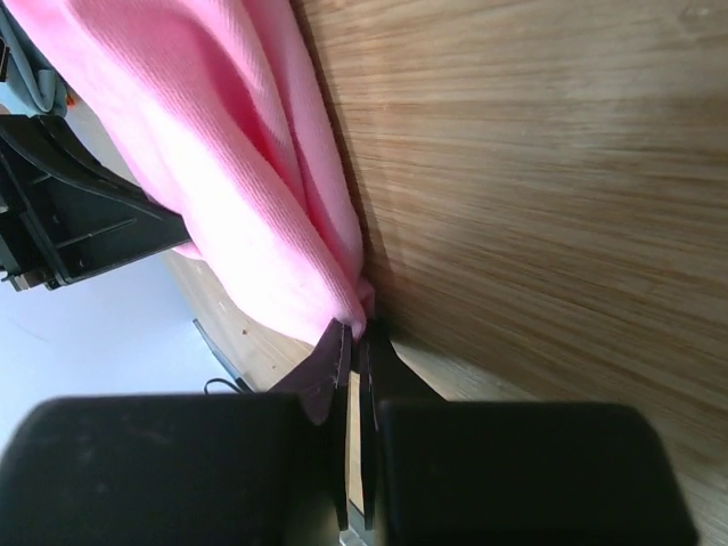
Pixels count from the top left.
Q: How far does the camera sit from the spot at (66, 128) in inches?
A: 11.2
Q: How far apart, point to point, are the spot at (29, 255) and the spot at (254, 432) in inches?
A: 11.5
Q: Kindly provide the distance between the spot at (129, 306) and the spot at (122, 26). (in inches)
A: 30.6
Q: Which is the more faraway one, the spot at (479, 393) or the spot at (80, 222)?
A: spot at (80, 222)
Q: Which one is deeper in the image, the spot at (29, 255) or the spot at (254, 432)?
A: spot at (29, 255)
Q: What is the Euclidean distance between the spot at (479, 393) and the spot at (66, 128) in inches?
A: 11.9
